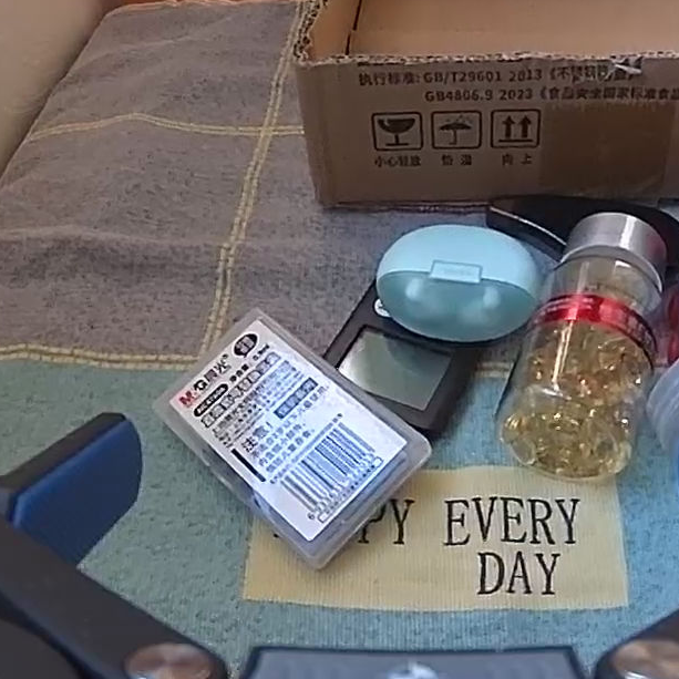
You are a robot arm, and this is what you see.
The barcode label at x=291, y=436 is the target; the vertical direction the open brown cardboard box at x=588, y=115 needs to travel in the image is down.
In the frame, the barcode label at x=291, y=436 relative to the open brown cardboard box at x=588, y=115 is on the left.
The side of the image the mint oval case at x=458, y=281 must move toward to reach the barcode label at x=291, y=436 is the left.
